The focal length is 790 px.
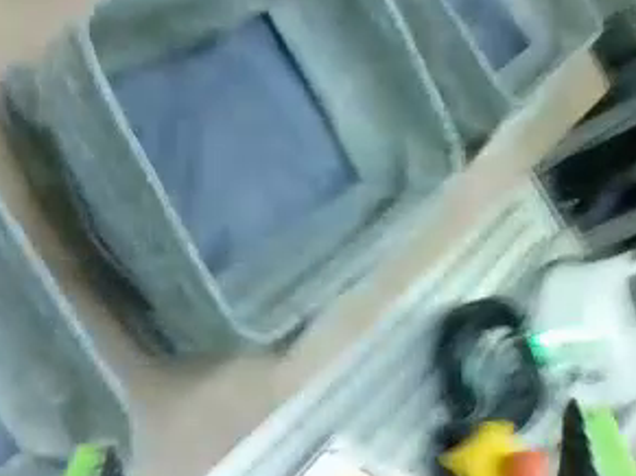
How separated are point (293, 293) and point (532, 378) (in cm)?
50.8

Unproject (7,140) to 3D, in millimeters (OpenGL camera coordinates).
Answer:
(-198, 62, -478)

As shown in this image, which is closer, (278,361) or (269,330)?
(269,330)

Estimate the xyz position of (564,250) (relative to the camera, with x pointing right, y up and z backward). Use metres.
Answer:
(0.346, -0.017, -1.076)

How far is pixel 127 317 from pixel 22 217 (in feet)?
0.304

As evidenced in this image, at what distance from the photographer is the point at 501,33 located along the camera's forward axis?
86.7 centimetres

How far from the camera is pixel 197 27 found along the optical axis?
0.552 metres

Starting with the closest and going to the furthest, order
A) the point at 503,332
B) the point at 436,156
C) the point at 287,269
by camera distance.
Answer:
the point at 287,269
the point at 436,156
the point at 503,332

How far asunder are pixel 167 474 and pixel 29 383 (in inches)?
4.35

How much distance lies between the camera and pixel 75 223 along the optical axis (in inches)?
19.40

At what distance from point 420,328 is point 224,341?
442 millimetres

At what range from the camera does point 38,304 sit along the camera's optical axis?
0.402 meters

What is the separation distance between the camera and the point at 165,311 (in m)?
0.456

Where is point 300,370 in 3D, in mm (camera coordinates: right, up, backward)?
(-13, -96, -571)

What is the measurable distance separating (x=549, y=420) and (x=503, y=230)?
251 millimetres

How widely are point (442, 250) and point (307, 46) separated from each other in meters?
0.218

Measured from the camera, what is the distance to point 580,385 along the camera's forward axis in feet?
3.111

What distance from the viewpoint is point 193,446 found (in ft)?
1.644

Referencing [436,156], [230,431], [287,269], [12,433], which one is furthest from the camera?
[436,156]

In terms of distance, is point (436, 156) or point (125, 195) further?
point (436, 156)

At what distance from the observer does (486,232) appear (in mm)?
983

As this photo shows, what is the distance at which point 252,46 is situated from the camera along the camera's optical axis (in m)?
0.618
